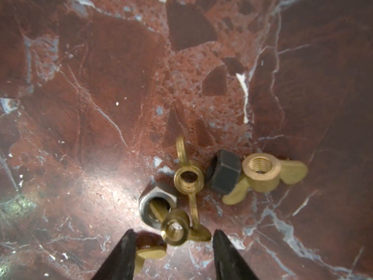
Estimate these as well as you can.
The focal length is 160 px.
- How much left-right adjustment before the fingers are lined up with the silver hex nut at 144,209, in metres? Positive means left.
= 0.018
- How much left-right adjustment before the fingers are lined up with the dark hex nut at 223,174, in metres? Use signs: + is left.
= -0.025
- TCP to the brass wing nut at 175,230, side/vertical/depth components, in metres? Use signs: + is left and up and forward.
= (0.000, 0.010, -0.004)
- In gripper-forward terms, how far away is the silver hex nut at 144,209 from the tips, in metres?
= 0.008
- Up or down, and how much, to bring the fingers in line with the silver hex nut at 144,209 in the wrist camera picture, in metres? Positive means up.
= 0.011
- Per the end effector's camera, does it need to go up or down to point at the dark hex nut at 223,174?
= up
